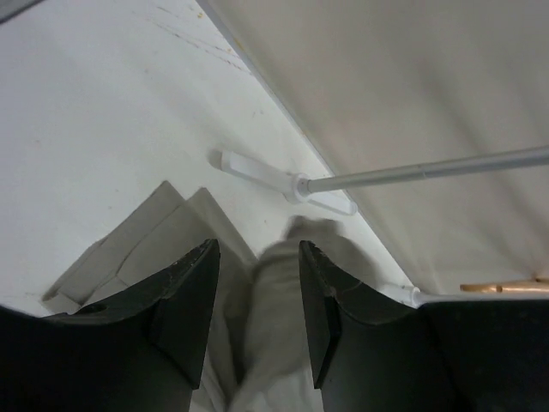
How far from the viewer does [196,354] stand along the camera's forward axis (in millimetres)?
108

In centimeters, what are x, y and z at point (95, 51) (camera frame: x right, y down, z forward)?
(-23.1, -20.3, 42.3)

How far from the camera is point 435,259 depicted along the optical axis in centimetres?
88.3

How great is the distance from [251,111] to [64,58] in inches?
11.44

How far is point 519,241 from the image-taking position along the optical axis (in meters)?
0.72

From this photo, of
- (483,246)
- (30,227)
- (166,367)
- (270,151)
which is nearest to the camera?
(166,367)

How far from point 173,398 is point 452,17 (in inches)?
21.61

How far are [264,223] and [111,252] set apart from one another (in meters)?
0.26

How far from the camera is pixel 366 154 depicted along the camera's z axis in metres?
0.70

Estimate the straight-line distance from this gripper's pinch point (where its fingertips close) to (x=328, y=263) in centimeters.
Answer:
4.5

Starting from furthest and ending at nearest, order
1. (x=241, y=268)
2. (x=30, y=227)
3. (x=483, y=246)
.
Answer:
(x=483, y=246) → (x=241, y=268) → (x=30, y=227)

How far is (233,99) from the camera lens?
0.57 m

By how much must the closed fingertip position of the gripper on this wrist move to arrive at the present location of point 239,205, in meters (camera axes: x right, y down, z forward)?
(-0.055, -0.025, 0.402)

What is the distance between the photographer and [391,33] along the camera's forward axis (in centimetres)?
49.7

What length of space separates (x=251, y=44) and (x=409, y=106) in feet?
0.98

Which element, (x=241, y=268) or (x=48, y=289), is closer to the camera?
(x=48, y=289)

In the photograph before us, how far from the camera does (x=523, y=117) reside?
0.52 m

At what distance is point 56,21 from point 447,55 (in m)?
0.52

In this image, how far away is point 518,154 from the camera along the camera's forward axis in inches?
15.16

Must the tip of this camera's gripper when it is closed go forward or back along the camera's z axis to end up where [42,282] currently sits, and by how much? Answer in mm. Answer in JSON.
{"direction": "forward", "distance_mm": 201}

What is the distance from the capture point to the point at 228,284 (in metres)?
0.51

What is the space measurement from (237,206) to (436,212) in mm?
469

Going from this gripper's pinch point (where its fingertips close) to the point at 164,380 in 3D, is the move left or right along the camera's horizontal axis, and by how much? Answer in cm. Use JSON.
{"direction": "left", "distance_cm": 2.0}

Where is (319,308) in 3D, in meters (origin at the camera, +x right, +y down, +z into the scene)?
(0.012, 0.027, 0.094)

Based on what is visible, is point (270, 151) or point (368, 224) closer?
point (270, 151)

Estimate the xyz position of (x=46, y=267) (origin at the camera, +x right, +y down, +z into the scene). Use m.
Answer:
(-0.246, 0.060, 0.355)

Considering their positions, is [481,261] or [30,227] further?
[481,261]
